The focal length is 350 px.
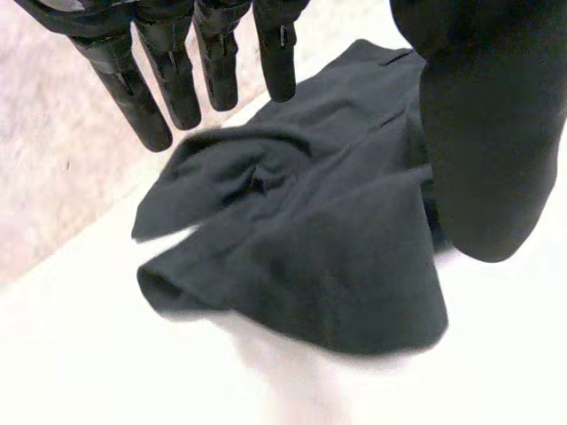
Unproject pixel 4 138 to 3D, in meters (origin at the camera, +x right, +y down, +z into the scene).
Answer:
(-0.416, -0.115, 0.512)

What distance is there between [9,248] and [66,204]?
104mm

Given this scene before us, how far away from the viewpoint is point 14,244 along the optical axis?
0.543m

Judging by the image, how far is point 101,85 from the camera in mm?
559

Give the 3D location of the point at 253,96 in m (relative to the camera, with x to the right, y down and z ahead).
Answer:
(-0.064, -0.250, 0.727)

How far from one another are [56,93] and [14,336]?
1.173 ft

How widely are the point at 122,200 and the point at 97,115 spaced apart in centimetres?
14.8

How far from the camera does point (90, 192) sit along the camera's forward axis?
591mm

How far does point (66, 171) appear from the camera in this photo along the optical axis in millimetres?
566

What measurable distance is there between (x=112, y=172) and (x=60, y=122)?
106mm

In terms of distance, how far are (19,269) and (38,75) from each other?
305 millimetres

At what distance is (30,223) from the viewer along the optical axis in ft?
1.805

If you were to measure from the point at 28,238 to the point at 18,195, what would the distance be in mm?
71

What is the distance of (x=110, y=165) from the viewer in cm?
60.0

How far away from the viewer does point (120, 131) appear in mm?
590

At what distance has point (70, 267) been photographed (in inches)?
19.52

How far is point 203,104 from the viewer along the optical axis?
0.670 metres

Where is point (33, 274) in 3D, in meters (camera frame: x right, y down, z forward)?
(-0.389, 0.092, 0.534)
